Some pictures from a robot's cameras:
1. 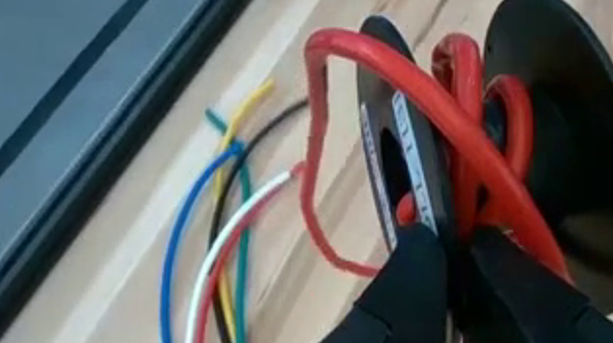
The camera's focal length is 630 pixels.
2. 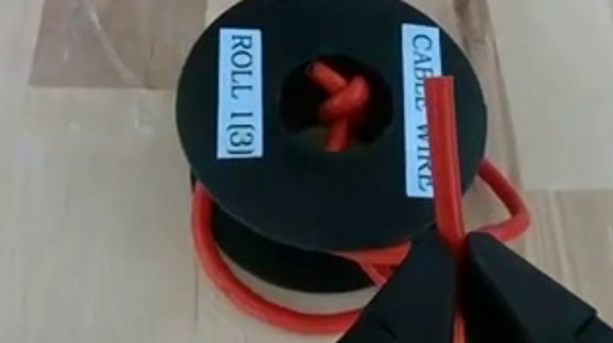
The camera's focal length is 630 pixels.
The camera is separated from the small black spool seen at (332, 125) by 14.6 centimeters.
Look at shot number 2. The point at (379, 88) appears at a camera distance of 14.4 centimeters.
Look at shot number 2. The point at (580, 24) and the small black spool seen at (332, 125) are 10.4 centimeters apart.
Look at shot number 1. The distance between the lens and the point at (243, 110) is 43.3 centimeters.
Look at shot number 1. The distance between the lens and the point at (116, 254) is 41.0 centimeters.
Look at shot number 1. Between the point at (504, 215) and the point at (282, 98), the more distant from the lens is the point at (282, 98).
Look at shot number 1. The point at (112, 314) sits 38.9 centimeters from the camera.
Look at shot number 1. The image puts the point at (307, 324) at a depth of 34.7 centimeters.
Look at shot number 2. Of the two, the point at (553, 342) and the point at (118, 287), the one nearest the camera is the point at (553, 342).
